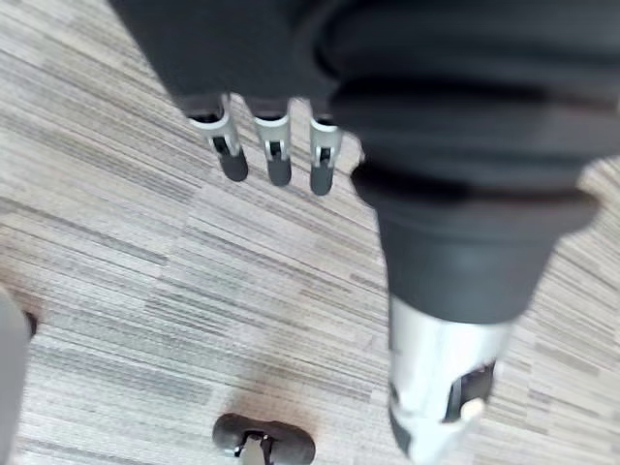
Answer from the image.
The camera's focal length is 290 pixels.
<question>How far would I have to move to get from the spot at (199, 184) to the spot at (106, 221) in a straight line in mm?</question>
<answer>159 mm.</answer>
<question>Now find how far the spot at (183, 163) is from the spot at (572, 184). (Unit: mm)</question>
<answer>559 mm.</answer>
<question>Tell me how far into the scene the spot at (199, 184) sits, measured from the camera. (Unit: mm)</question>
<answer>538 mm.</answer>
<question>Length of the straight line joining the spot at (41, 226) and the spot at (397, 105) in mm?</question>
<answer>590 mm.</answer>
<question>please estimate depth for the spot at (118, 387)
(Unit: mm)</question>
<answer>468 mm.</answer>
